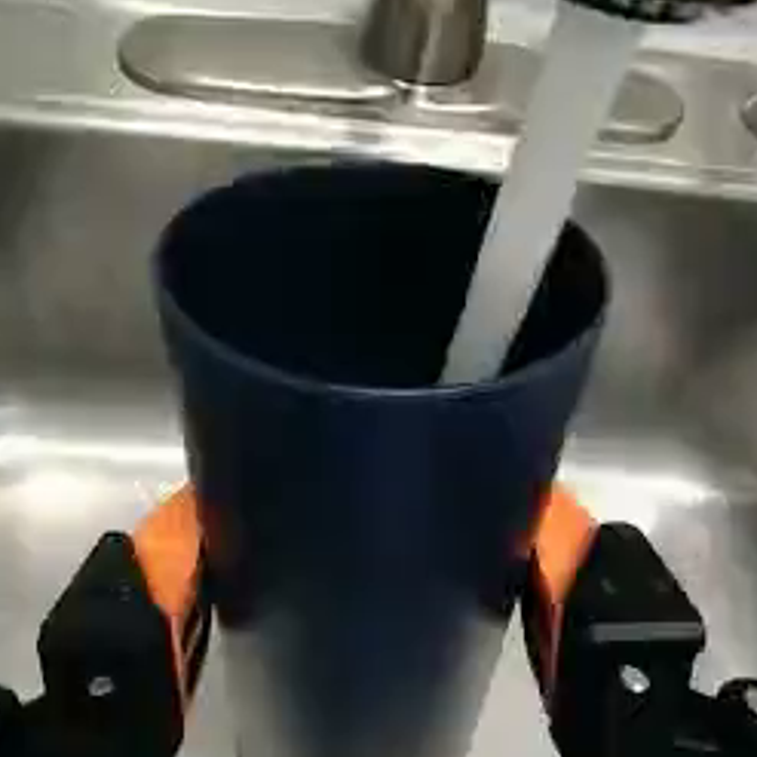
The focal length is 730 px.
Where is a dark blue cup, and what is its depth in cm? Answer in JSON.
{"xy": [369, 494], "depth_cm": 10.9}
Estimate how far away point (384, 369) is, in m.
0.178
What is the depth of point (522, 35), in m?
0.371
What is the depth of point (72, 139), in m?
0.300
